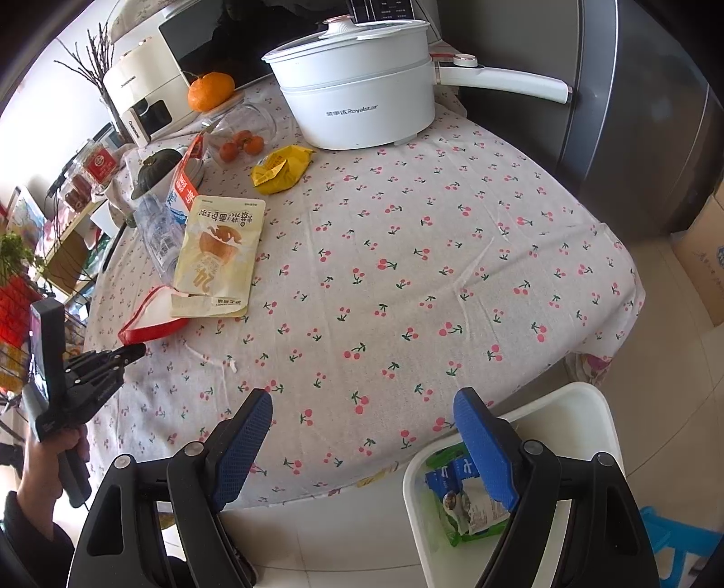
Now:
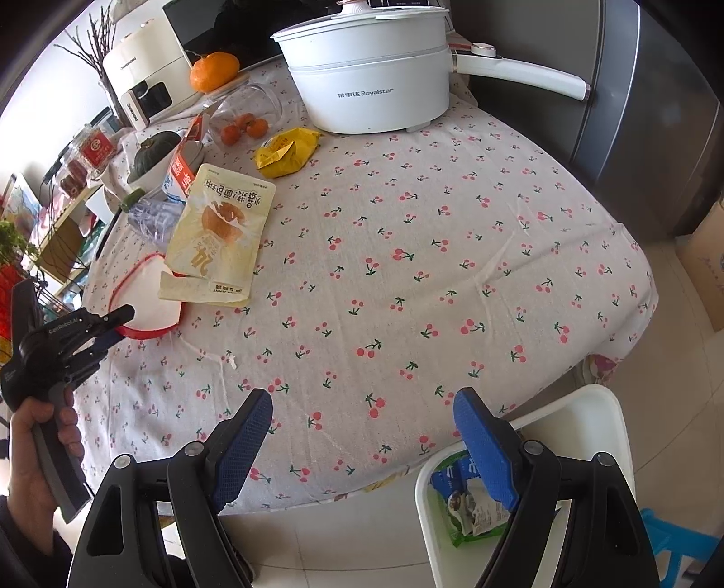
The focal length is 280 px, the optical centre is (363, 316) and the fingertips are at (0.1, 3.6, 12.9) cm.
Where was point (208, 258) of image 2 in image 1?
[209, 276]
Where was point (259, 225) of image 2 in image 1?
[254, 240]
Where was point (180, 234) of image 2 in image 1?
[182, 261]
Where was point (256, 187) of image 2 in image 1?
[248, 206]
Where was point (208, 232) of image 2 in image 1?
[207, 254]
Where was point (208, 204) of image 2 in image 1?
[204, 230]
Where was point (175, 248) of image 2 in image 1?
[179, 273]
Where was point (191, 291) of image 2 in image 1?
[197, 308]
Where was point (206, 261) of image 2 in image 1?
[207, 280]
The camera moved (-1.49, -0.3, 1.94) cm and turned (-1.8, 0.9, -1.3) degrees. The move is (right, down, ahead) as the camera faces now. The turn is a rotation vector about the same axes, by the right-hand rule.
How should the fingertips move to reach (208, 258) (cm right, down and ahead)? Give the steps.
In image 1: (209, 276)
Lens distortion: too large to triangulate
Depth ≈ 22.8 cm
Right of the camera ≈ -14.5 cm
Down from the camera ≈ -5.5 cm
Offset = (right, down, depth) − fingertips = (-14.5, -5.5, 22.8) − (0.1, 3.6, 12.9) = (-14.6, -9.1, 9.9) cm
Between the fingers? no
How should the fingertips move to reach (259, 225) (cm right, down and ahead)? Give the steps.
In image 1: (254, 240)
Lens distortion: small
Without the rotation = (254, 240) rotated by (1.8, -0.9, 1.3) degrees = (250, 227)
Shift in x = 250 − 259 = -9 px, too small to triangulate
Depth ≈ 26.3 cm
Right of the camera ≈ -10.7 cm
Down from the camera ≈ -9.5 cm
Offset = (right, down, depth) − fingertips = (-10.7, -9.5, 26.3) − (0.1, 3.6, 12.9) = (-10.8, -13.1, 13.4) cm
Between the fingers? no
